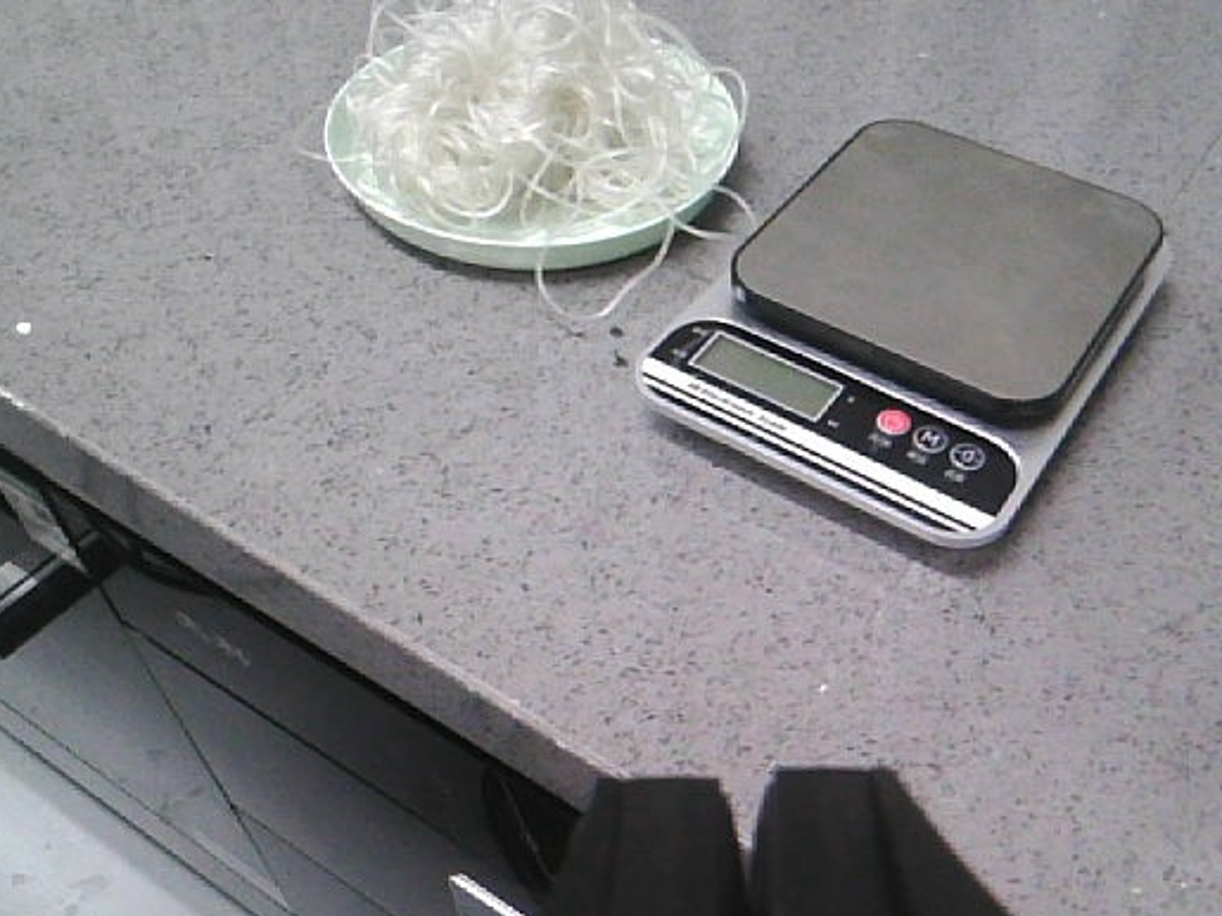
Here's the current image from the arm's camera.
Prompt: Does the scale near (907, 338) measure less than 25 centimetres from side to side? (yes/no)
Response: Yes

